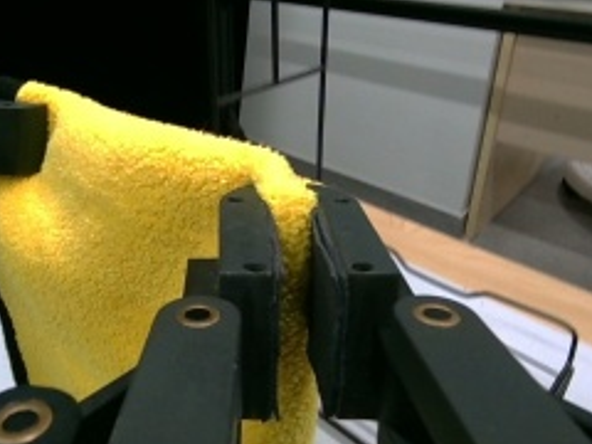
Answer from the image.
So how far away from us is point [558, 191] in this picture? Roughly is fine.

Around 194 cm.

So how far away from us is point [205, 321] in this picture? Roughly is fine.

Around 7 cm.

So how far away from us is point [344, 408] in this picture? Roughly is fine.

Around 8 cm.

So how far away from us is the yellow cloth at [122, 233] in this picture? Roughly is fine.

Around 14 cm.

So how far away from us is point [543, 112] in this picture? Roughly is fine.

Around 141 cm.

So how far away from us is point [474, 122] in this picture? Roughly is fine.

Around 149 cm.

